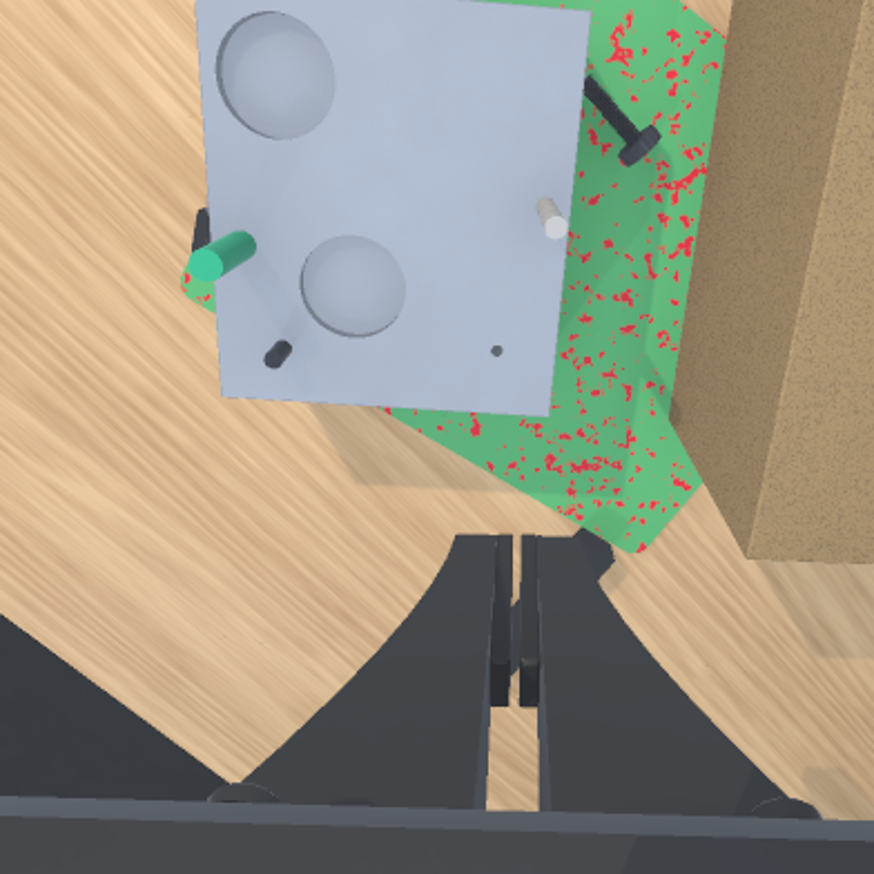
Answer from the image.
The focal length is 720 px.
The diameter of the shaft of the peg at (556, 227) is 7 mm.
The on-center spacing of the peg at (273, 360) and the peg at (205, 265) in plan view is 41 mm.
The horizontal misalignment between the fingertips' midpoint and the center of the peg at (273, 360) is 89 mm.
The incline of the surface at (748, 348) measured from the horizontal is 90 deg.
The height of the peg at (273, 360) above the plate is 14 mm.
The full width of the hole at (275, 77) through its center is 40 mm.
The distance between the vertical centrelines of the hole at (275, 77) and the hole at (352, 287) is 76 mm.
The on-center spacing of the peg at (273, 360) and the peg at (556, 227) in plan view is 114 mm.
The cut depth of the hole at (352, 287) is 5 mm.
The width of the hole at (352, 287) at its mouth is 40 mm.
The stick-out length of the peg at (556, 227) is 47 mm.
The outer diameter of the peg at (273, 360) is 7 mm.
